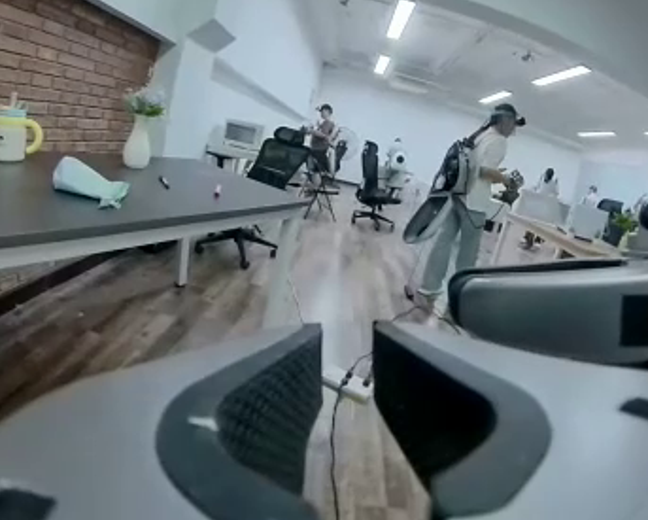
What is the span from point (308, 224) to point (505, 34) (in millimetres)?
3703

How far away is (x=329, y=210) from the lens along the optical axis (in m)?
4.168

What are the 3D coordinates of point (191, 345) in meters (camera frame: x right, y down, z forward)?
(-0.624, 0.421, 1.339)

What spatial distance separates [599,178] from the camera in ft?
12.442

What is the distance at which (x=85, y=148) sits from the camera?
1229 mm

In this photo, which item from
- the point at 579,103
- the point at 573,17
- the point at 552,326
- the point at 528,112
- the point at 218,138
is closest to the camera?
the point at 552,326

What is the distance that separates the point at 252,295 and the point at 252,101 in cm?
270.0

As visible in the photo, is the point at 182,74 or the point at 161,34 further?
the point at 182,74

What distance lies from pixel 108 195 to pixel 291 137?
6.673 feet

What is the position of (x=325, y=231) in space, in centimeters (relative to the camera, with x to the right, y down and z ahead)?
(2.0, -32.9, 336.3)

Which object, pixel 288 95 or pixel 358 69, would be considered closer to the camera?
pixel 288 95

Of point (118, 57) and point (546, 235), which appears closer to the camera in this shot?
point (118, 57)

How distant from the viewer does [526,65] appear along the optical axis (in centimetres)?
308.5

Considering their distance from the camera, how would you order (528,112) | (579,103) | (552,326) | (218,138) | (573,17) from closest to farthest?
(552,326) → (573,17) → (218,138) → (579,103) → (528,112)

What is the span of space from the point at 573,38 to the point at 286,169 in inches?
97.83

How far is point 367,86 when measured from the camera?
15.351ft

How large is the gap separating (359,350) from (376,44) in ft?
16.792

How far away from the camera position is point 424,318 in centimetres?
200.7

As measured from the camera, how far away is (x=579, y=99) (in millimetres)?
3195

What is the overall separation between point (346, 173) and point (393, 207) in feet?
3.856

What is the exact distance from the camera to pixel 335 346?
159.2cm

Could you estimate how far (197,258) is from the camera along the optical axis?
2.082 meters

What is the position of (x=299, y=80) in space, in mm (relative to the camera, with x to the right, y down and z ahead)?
(-486, -3095, 4313)
